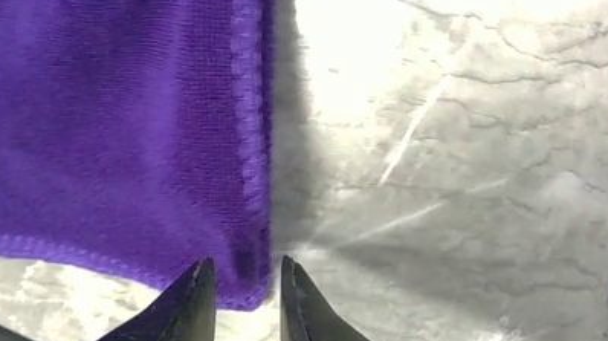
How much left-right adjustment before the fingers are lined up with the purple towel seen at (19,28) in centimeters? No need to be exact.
6 left

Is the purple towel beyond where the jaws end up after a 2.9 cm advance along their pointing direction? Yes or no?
yes

